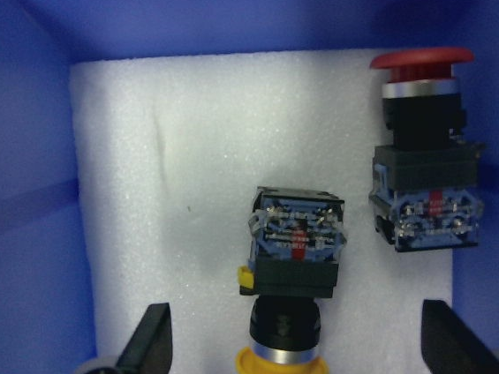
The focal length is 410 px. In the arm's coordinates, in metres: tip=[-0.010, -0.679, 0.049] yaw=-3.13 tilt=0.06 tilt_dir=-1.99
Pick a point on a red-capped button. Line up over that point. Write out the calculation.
Red-capped button: at (420, 63)
Where the gripper would land: (291, 306)
Gap right in the picture ~ 0.051 m
Gap up in the picture ~ 0.095 m
Picture right, in the arm's axes = (cos(yaw), sin(yaw)) = (cos(-3.13), sin(-3.13)) = (-1.000, -0.012)
Picture up, in the arm's axes = (-sin(yaw), cos(yaw)) = (0.012, -1.000)
Move = gap right * picture right + gap up * picture up = 0.051 * (-1.000, -0.012) + 0.095 * (0.012, -1.000) = (-0.050, -0.096) m
Goal = tip + move = (-0.010, -0.679) + (-0.050, -0.096) = (-0.060, -0.775) m
Distance to move = sqrt((-0.050)**2 + (-0.096)**2) = 0.108 m
Lined up before moving (within 0.02 m)? 0.108 >= 0.02, so no
